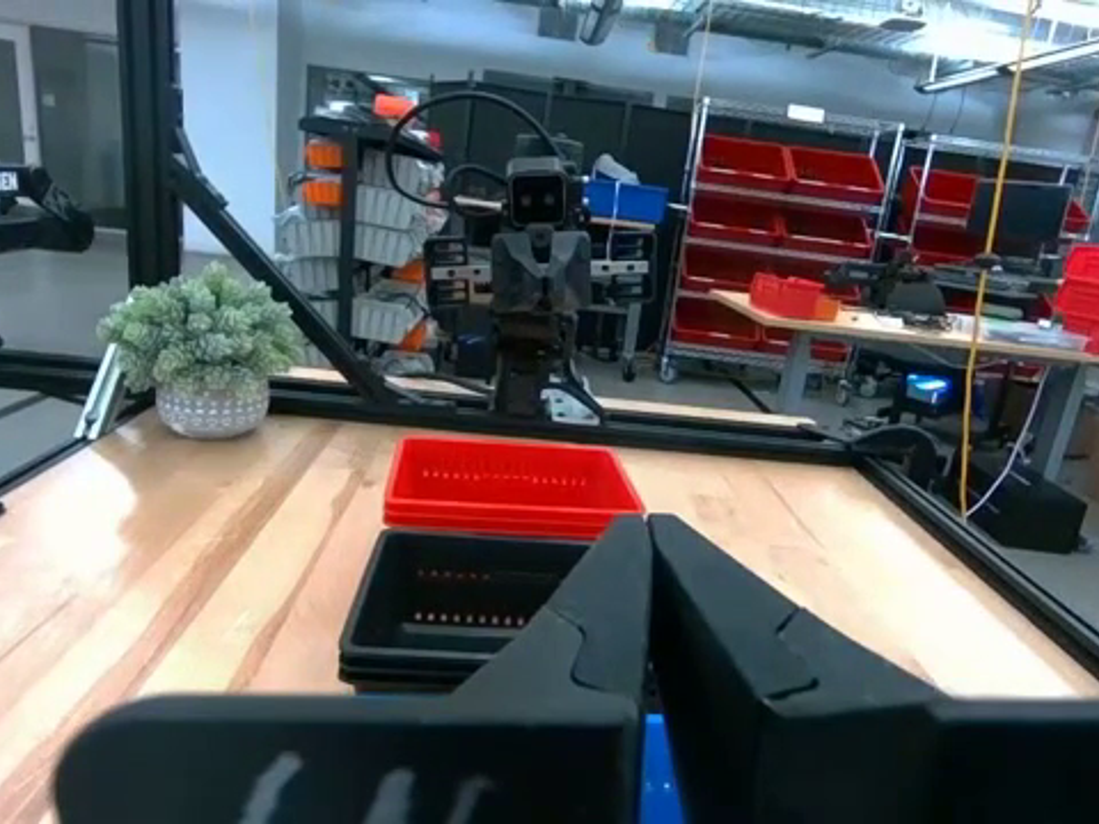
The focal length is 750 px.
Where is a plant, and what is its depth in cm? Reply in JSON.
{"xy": [204, 333], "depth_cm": 59.5}
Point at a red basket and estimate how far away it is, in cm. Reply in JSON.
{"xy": [747, 163], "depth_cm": 435.8}
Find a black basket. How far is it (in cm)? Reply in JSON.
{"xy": [454, 587], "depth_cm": 39.7}
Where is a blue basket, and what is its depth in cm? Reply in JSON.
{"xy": [630, 202], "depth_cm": 413.8}
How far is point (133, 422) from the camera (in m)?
0.67
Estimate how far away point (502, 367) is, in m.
0.75
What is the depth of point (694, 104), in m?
4.40
